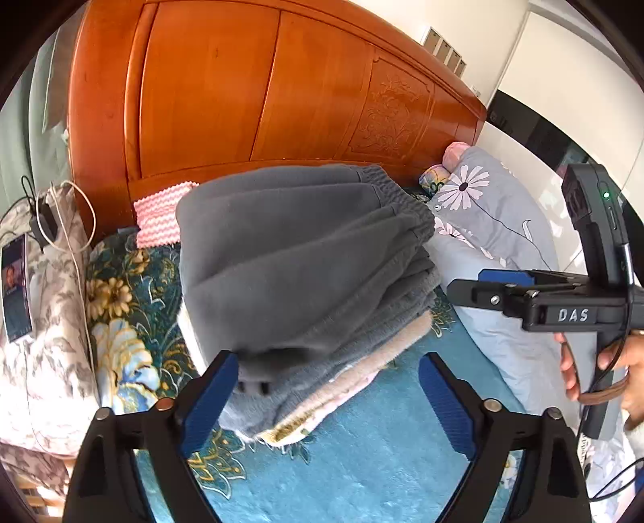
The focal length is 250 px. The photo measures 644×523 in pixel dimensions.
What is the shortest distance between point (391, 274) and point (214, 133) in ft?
1.576

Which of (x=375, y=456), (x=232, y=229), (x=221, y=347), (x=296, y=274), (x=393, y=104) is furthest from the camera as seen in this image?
(x=393, y=104)

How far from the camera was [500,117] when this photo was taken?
3.434ft

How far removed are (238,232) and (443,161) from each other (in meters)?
1.021

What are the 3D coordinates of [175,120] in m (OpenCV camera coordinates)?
(-0.294, -0.317, 0.342)

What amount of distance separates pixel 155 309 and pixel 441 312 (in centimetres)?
62.1

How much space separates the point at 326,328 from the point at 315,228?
0.277 feet

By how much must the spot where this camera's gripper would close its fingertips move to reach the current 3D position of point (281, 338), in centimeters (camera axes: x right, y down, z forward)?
(-2.4, -0.3, 0.4)

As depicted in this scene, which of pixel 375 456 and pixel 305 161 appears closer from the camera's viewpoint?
pixel 375 456

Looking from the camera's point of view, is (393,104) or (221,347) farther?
(393,104)

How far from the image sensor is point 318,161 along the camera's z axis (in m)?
0.638

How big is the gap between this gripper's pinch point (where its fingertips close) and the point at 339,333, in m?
0.027

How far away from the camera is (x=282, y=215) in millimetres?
188

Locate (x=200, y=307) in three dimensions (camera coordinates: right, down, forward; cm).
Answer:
(-7.4, 1.5, 13.3)

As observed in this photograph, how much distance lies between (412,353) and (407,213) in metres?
0.397

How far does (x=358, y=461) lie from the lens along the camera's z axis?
31.1 cm

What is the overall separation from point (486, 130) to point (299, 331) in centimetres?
180.0

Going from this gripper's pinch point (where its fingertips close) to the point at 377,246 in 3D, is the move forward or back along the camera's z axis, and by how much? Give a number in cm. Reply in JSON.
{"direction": "forward", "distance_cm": 4.8}

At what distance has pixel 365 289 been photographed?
0.560 feet

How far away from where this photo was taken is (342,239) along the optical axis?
0.543 feet

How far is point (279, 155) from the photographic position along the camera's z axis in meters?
0.557

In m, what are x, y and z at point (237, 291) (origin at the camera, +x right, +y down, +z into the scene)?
(-0.050, 0.005, 0.136)

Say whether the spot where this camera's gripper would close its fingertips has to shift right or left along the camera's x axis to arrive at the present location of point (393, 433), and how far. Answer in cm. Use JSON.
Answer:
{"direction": "right", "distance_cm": 12.0}

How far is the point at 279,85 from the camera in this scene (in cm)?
40.6

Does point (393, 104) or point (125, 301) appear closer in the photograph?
point (125, 301)

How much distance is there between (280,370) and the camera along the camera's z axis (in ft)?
0.459

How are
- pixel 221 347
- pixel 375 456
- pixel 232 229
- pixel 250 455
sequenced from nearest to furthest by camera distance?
1. pixel 221 347
2. pixel 232 229
3. pixel 250 455
4. pixel 375 456
